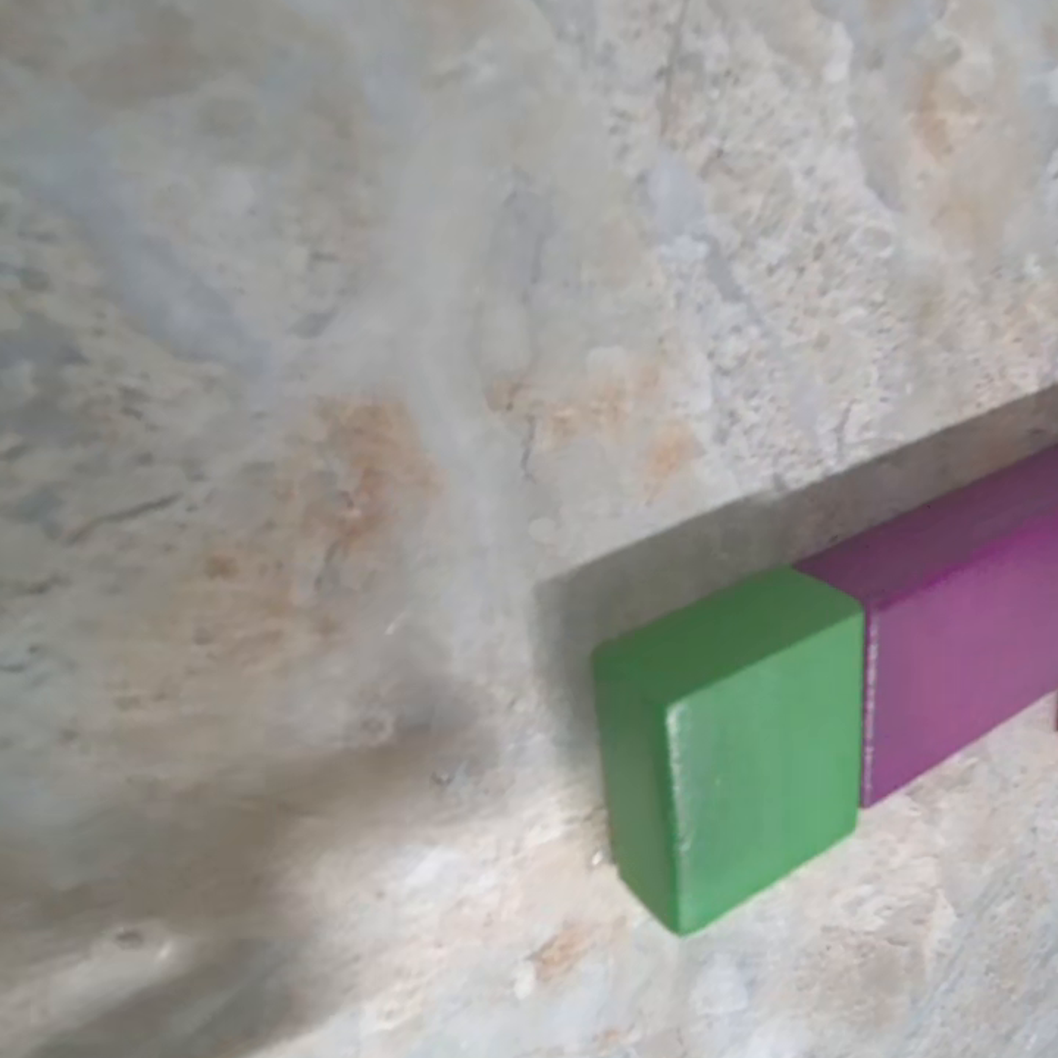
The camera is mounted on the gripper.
Query: How wide is the green block at pixel (732,688), so I know how far to open the claw (centimetres)? Leave out the unit.
Result: 3.0
Query: Tell me how far into the scene the purple block at pixel (997,584) sits, measured from the camera. [centimetres] Leave out the unit.
Result: 12.4
Query: What's the camera depth reading for the green block at pixel (732,688) (centimetres)? Leave out the unit.
Result: 10.3
Query: Find the real distance, not the image one, between the green block at pixel (732,688) and the purple block at pixel (997,584). [centimetres] Leave out the unit.
Result: 4.3
